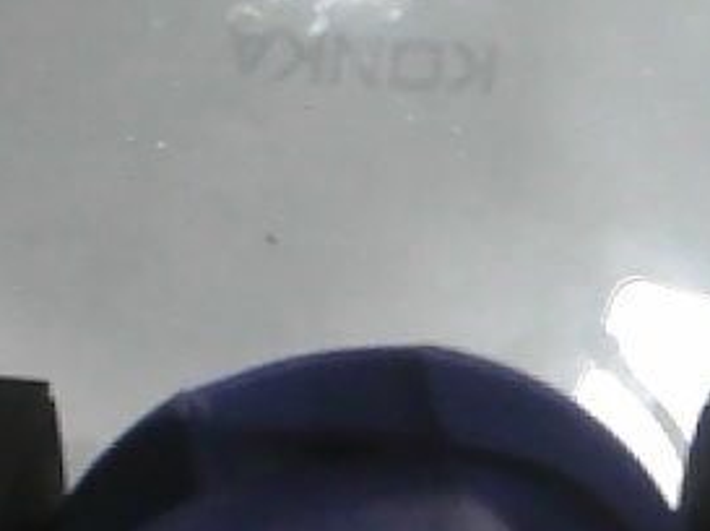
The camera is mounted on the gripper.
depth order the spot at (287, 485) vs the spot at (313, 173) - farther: The spot at (313, 173)
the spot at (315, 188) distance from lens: 16.5cm
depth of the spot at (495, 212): 16.7cm
